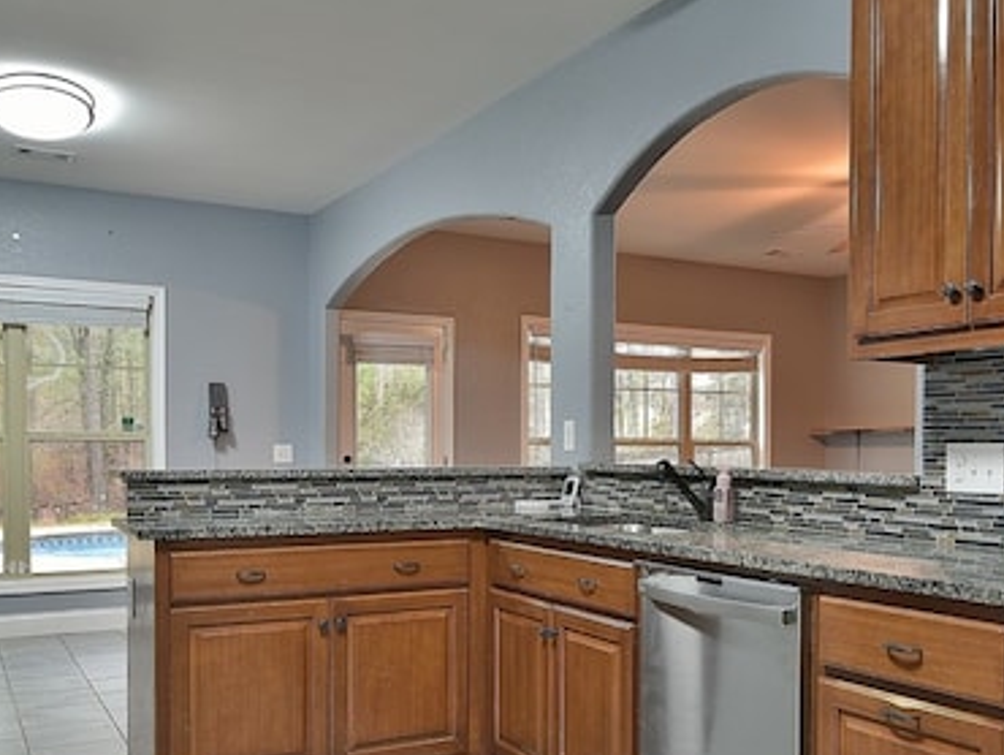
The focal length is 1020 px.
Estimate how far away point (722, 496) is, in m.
3.148
